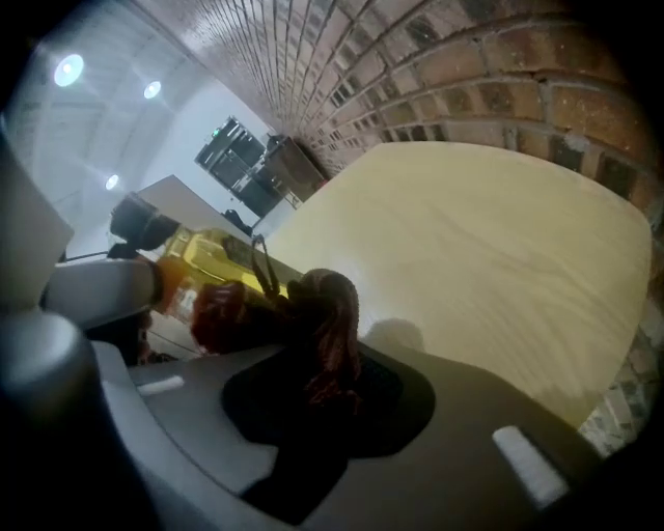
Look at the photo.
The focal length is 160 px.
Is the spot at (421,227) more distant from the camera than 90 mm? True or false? True.
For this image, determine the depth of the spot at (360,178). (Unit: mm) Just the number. 339
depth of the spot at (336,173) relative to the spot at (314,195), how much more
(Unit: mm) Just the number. 942
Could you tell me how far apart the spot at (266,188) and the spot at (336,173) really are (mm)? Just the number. 3932
